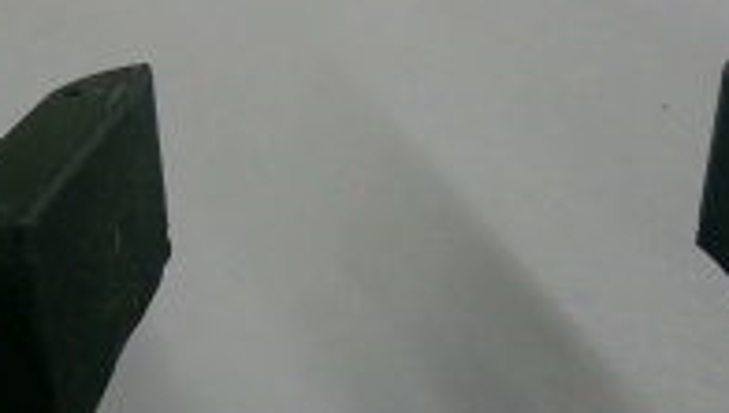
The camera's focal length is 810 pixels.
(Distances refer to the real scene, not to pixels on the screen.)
Any idea how far point <630, 333> is from point <347, 355>?
Between point <630, 333> and point <347, 355>, the distance is 5.0 centimetres.
Quick one: depth of point <187, 109>?
The camera sees point <187, 109> at a depth of 16.7 centimetres.
camera distance: point <347, 355> less than point <251, 91>? Return a boolean.
true
Roughly how much farther back than point <102, 139> is point <489, 39>?
Taking point <102, 139> as the reference, point <489, 39> is farther away by 8.5 centimetres.
Please give distance of point <102, 139> from point <489, 39>.
Point <102, 139> and point <489, 39> sit about 10.5 centimetres from each other.
In terms of distance to the camera, which is greater: point <630, 333> or point <83, 16>?
Of point <630, 333> and point <83, 16>, the camera is farther from point <83, 16>.
